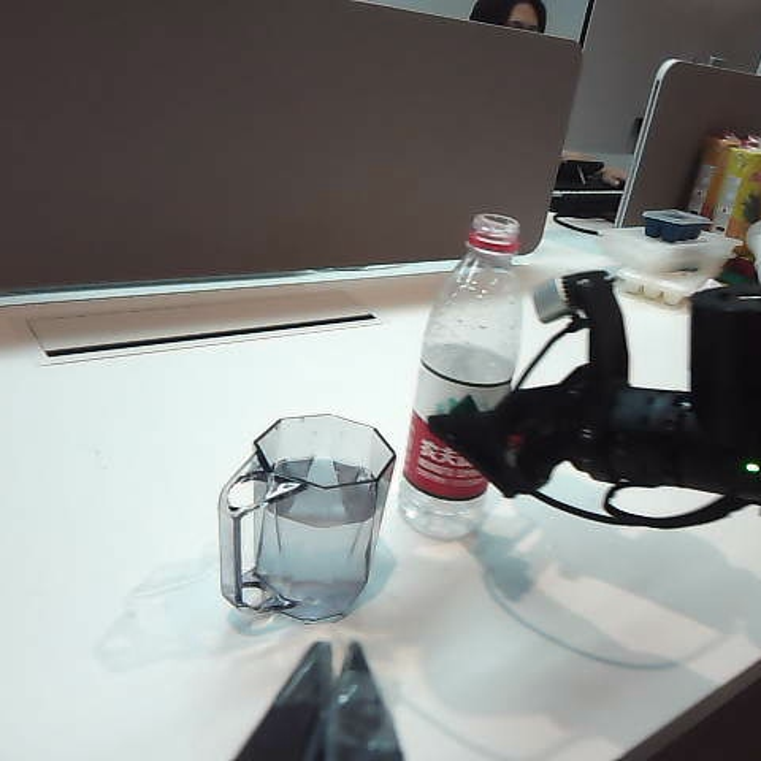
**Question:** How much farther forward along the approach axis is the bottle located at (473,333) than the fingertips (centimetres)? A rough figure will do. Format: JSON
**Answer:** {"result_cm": 35}

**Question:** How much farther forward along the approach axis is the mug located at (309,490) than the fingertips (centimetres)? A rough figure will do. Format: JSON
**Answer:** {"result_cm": 25}

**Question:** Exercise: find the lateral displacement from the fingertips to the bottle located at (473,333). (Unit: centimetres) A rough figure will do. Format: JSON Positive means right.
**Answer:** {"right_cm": 5}

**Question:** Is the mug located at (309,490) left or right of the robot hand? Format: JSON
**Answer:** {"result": "left"}

